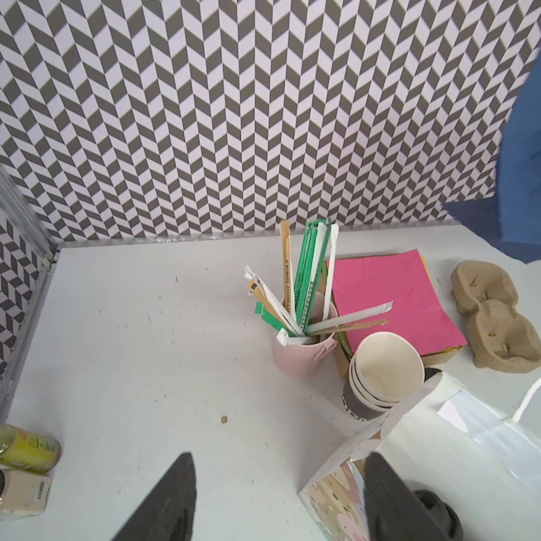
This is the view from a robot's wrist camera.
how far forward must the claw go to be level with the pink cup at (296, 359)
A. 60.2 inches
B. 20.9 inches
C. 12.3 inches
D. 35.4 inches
C.

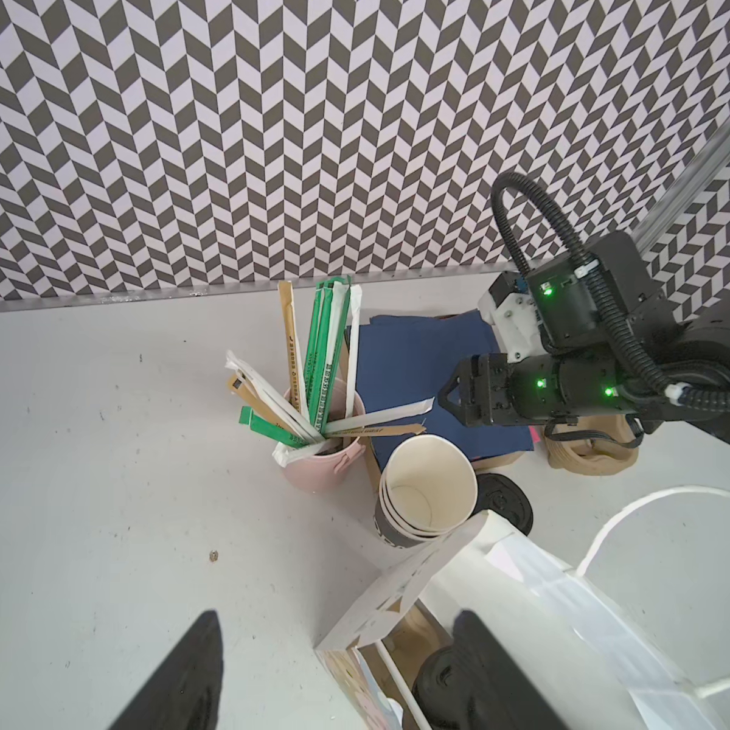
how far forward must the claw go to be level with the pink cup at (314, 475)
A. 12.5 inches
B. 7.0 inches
A.

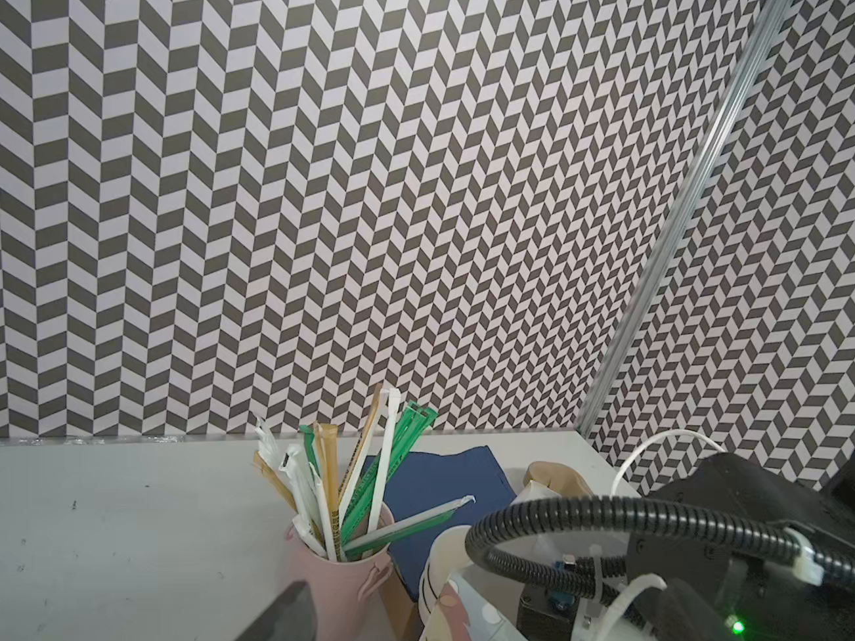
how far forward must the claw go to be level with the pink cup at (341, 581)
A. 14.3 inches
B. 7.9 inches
B.

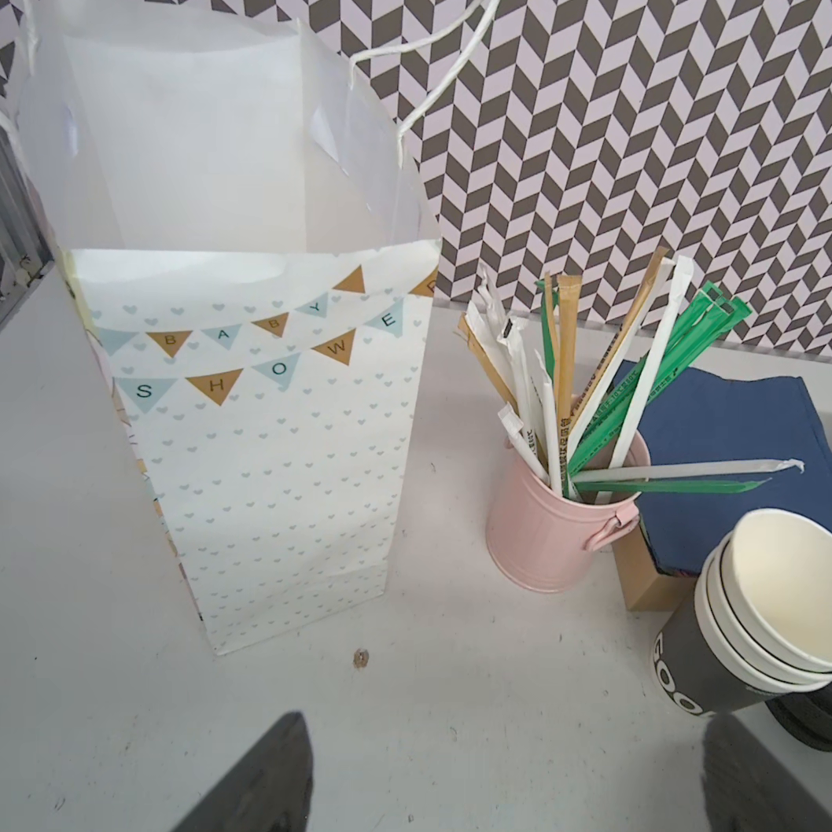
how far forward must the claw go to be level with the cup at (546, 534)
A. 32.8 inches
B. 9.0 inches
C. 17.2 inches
B.

